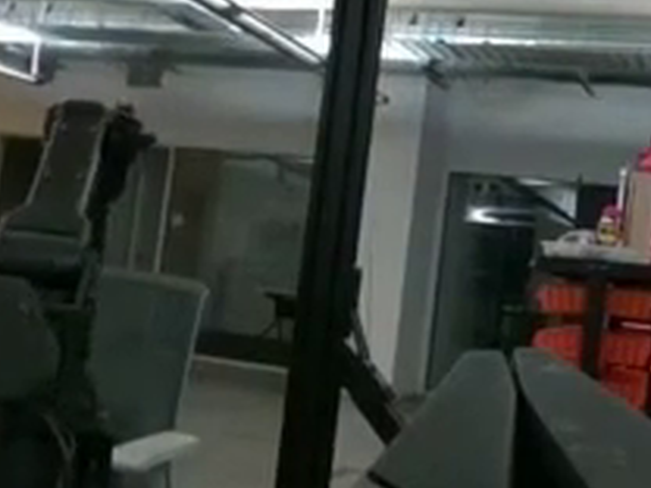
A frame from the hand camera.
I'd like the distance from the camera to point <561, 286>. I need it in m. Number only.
2.803
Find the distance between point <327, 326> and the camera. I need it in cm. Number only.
79.7
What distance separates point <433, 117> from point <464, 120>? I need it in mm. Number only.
177
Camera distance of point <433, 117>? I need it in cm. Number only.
564.3
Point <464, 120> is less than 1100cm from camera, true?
yes
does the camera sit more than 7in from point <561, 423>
no
